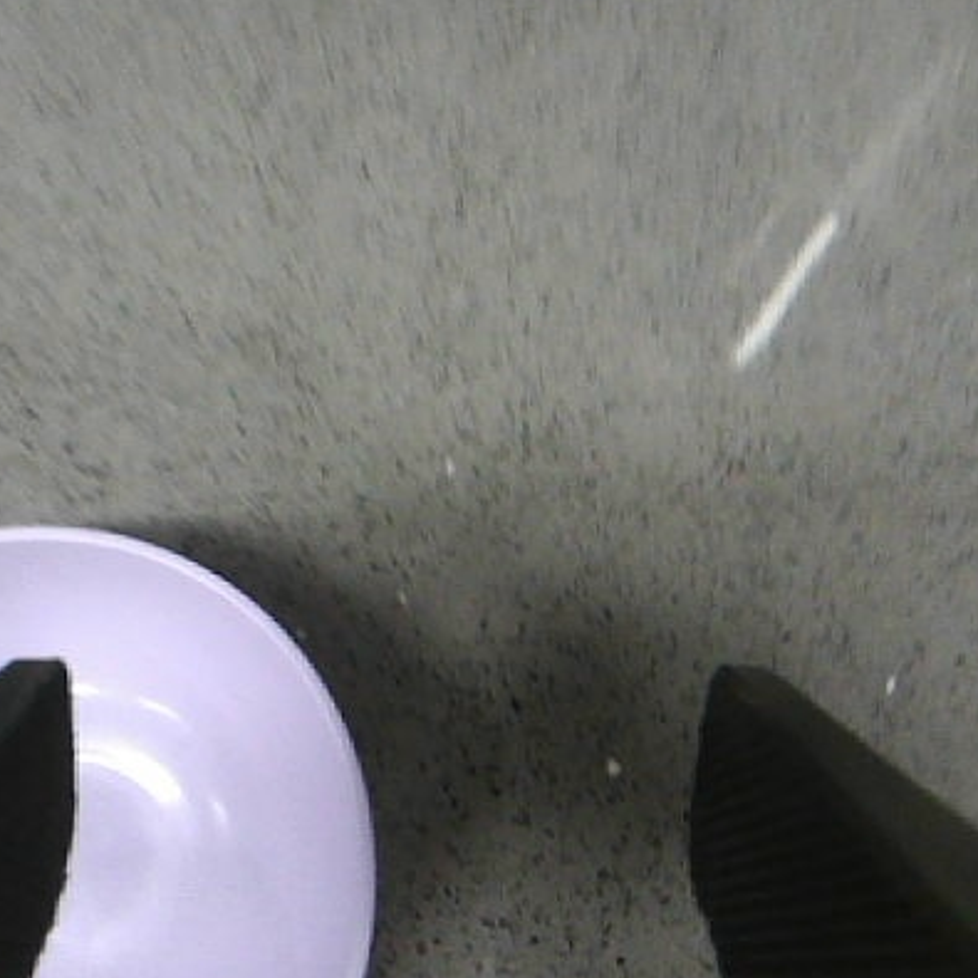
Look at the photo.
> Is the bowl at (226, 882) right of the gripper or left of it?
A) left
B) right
A)
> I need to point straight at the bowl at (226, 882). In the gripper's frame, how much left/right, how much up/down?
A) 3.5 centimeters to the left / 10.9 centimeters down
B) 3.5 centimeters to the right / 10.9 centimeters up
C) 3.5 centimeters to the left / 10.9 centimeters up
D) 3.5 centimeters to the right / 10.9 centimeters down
A)
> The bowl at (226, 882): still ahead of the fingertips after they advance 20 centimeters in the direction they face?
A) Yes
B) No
B)
